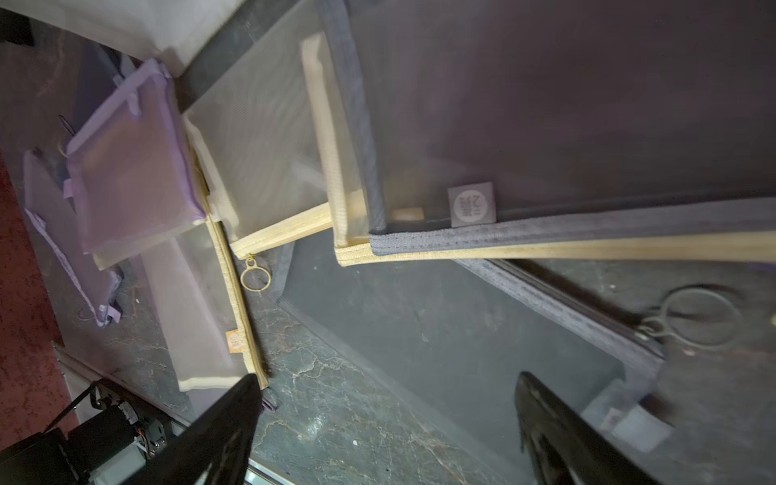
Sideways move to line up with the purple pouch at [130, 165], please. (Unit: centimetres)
23.8 to the left
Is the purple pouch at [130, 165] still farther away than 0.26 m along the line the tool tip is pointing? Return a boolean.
False
